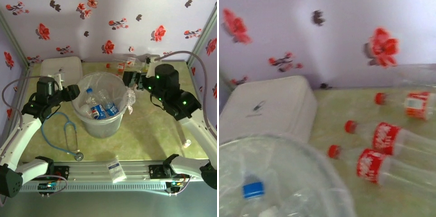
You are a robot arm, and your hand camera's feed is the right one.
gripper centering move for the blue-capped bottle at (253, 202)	93 millimeters left, then 214 millimeters down
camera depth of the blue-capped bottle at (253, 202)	361 millimeters
